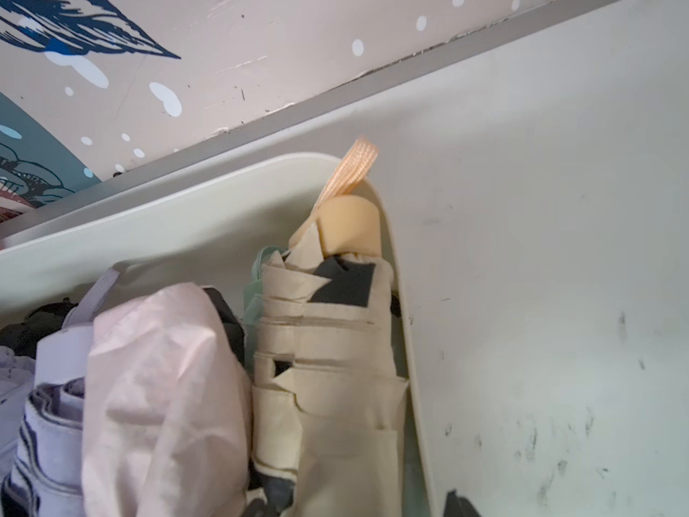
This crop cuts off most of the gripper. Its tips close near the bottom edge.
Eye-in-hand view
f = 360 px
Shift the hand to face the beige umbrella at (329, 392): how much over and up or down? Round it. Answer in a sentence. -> 0.01 metres to the left and 0.02 metres up should do it.
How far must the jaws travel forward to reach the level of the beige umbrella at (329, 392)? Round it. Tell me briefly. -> Still 0.02 metres.
